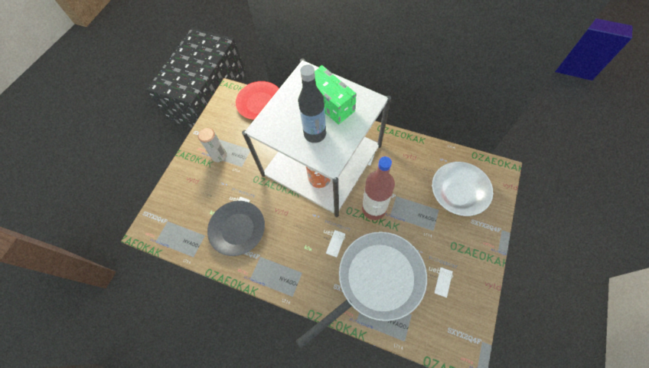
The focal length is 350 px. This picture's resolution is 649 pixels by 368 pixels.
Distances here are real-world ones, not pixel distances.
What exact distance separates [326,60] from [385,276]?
93.6 cm

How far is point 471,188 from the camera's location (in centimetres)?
109.8

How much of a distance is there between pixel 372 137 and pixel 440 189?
286 millimetres

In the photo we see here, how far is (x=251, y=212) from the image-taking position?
1088 millimetres

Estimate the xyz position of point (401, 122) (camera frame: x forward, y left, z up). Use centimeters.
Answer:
(165.8, -36.5, 29.3)

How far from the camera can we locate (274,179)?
1.13 metres

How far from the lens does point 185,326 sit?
1861mm

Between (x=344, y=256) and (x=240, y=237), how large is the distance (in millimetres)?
323

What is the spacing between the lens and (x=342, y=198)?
109.4cm

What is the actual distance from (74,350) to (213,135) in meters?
1.60

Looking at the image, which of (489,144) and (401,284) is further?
(489,144)

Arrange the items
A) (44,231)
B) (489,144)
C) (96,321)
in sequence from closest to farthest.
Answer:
1. (489,144)
2. (96,321)
3. (44,231)

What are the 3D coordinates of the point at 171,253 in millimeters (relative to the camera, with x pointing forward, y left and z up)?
(1055, 462, -209)

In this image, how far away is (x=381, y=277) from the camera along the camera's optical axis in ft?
3.26

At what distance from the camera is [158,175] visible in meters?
2.26

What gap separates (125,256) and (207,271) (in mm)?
1313

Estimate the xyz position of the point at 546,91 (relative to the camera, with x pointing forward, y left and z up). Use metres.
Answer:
(2.409, -1.535, 0.637)

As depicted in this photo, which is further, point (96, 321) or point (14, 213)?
point (14, 213)

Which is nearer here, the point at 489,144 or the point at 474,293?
the point at 474,293

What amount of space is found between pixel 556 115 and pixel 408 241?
1.96 m

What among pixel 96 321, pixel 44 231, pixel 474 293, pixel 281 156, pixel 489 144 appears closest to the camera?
pixel 474 293

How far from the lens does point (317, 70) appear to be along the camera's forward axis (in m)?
0.91

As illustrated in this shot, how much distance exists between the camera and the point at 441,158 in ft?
3.78
